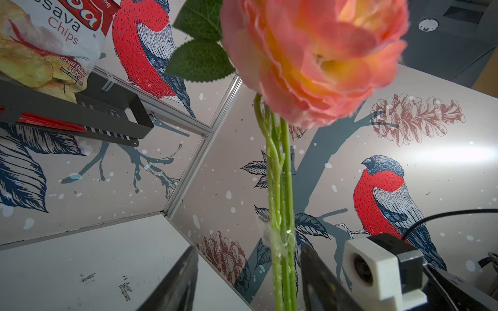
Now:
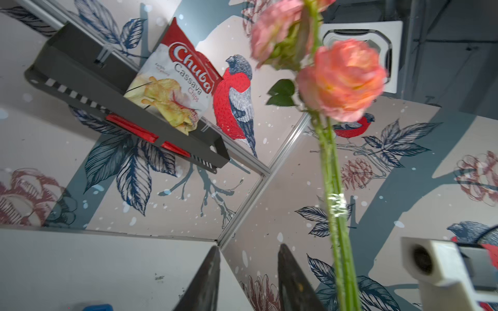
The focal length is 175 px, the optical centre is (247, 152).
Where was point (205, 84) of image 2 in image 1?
[85, 13]
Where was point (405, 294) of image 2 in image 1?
[330, 220]
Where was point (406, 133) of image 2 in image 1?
hidden
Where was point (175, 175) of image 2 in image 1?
[81, 153]
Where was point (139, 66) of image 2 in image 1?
out of view
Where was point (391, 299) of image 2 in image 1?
[320, 226]
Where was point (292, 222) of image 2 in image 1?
[239, 179]
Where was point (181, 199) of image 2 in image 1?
[102, 180]
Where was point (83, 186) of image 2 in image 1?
out of view
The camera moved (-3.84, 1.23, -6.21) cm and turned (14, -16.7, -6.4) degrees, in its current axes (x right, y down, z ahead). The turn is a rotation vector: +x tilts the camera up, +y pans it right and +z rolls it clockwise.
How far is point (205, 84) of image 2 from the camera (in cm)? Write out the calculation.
In image 1: (85, 13)
Lens distortion: small, but non-square pixels can throw off triangulation
Depth by eye ≈ 46.9 cm
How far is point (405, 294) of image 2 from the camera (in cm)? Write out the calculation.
In image 1: (330, 220)
Lens distortion: small, but non-square pixels can throw off triangulation
Depth by eye ≈ 49.8 cm
